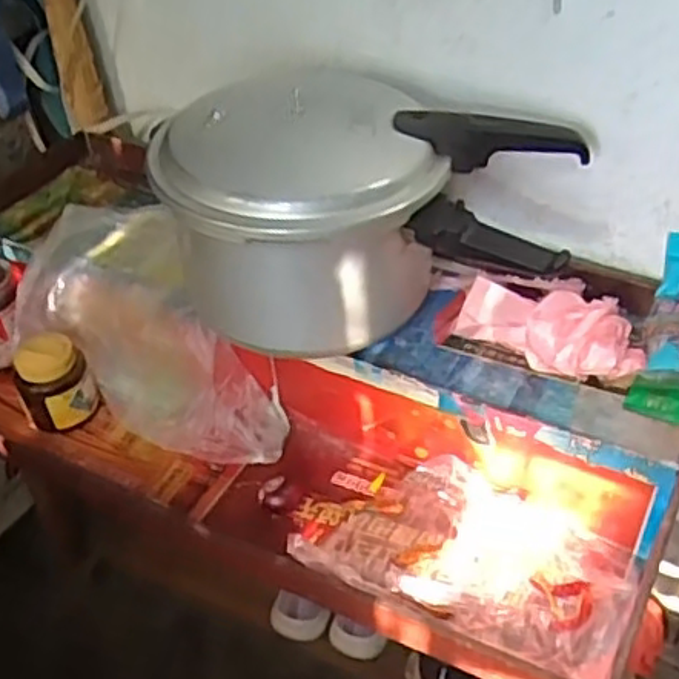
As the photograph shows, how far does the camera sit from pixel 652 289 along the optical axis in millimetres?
888

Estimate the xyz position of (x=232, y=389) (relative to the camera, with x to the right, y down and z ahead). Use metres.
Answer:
(-0.122, 0.058, 0.992)

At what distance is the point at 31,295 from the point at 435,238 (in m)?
0.51

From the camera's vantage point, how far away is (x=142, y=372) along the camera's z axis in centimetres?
101.7

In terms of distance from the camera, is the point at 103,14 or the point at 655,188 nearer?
the point at 655,188

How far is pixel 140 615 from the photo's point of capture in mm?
1257

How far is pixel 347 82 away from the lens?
897 millimetres

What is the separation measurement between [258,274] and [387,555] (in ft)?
1.02

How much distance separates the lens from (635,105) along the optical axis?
33.18 inches

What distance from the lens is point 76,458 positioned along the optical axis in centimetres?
97.9

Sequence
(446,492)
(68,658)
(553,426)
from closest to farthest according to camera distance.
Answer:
(553,426), (446,492), (68,658)

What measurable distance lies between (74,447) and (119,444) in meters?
0.05

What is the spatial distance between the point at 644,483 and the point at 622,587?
0.11 metres

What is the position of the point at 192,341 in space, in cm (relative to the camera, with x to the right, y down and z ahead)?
(-16.2, 0.3, 95.6)

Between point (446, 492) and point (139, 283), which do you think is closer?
point (446, 492)

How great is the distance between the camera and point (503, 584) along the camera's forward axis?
830mm

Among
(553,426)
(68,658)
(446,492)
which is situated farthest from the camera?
(68,658)

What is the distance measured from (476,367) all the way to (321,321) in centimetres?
16.5

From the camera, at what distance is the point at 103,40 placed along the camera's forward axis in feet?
4.09

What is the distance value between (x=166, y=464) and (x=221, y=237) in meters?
0.32

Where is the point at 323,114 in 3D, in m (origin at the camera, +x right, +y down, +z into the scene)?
(-0.015, -0.217, 0.842)

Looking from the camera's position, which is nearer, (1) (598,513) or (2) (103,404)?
(1) (598,513)

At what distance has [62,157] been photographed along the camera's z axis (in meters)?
1.22
